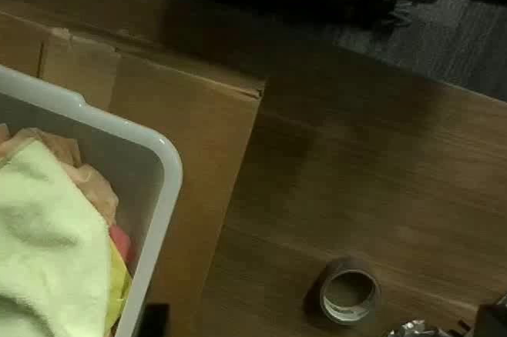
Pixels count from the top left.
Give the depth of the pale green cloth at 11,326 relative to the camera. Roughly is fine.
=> 49 cm from the camera.
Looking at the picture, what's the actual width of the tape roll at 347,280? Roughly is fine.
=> Roughly 9 cm.
